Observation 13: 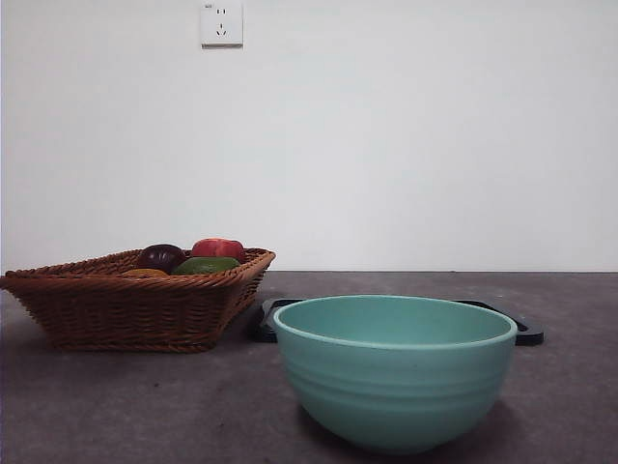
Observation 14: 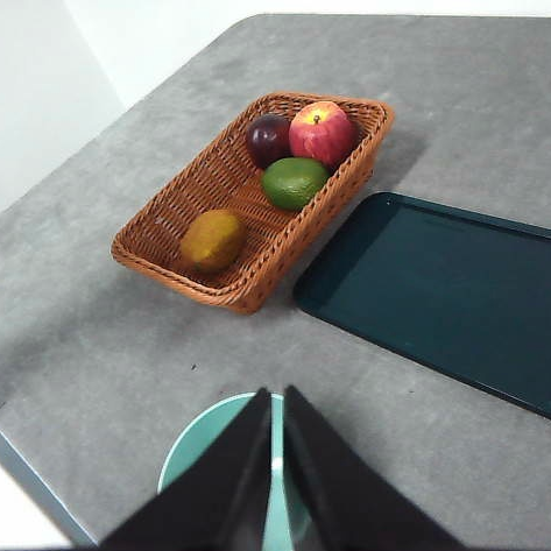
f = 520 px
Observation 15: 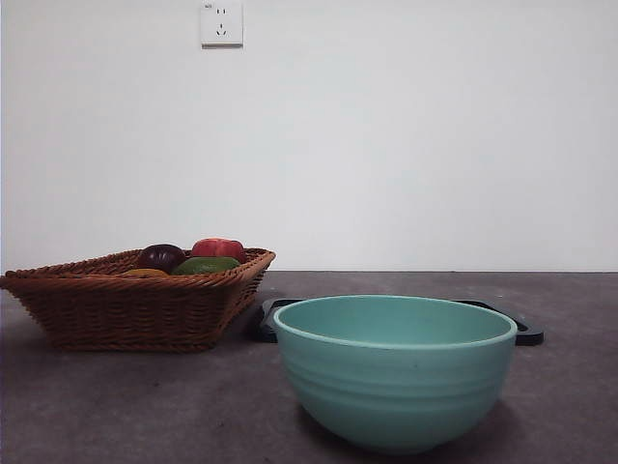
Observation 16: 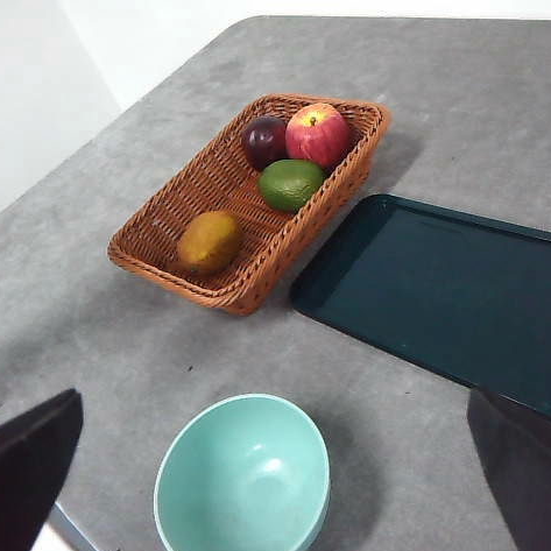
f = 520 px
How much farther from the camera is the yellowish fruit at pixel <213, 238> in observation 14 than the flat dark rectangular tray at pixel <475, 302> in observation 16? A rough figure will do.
0.08 metres

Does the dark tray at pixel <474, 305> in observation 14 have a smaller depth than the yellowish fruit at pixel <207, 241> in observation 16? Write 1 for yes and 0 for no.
1

